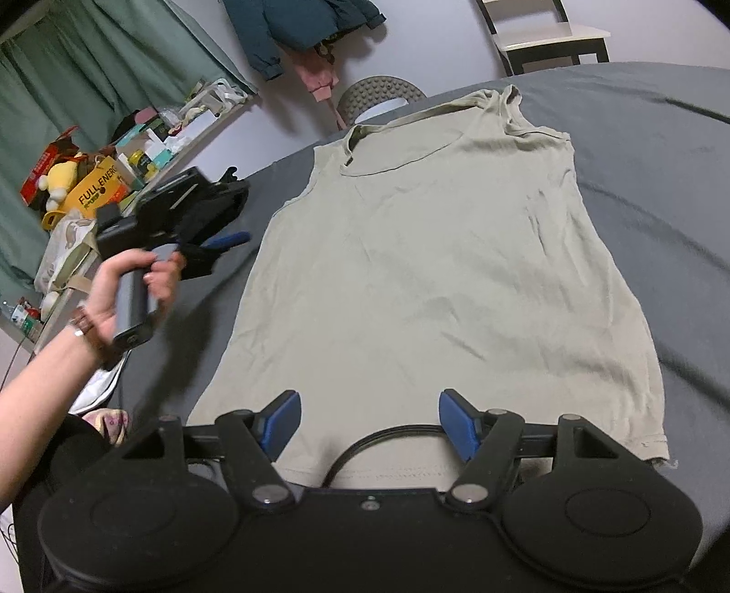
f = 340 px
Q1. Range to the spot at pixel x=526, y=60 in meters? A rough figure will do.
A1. 0.78 meters.

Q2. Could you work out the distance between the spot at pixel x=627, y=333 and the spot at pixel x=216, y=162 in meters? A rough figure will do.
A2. 1.22 meters.

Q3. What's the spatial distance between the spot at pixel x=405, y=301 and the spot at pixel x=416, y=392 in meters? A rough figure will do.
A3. 0.07 meters.

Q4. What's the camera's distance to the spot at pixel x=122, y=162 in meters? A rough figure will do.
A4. 0.76 meters.

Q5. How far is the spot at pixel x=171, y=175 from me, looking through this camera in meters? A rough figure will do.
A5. 0.83 meters.

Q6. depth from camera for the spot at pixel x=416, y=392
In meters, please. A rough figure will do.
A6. 0.19 meters.

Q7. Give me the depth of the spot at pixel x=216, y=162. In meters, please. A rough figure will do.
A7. 1.00 meters.

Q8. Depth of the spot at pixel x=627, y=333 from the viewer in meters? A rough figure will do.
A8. 0.14 meters.

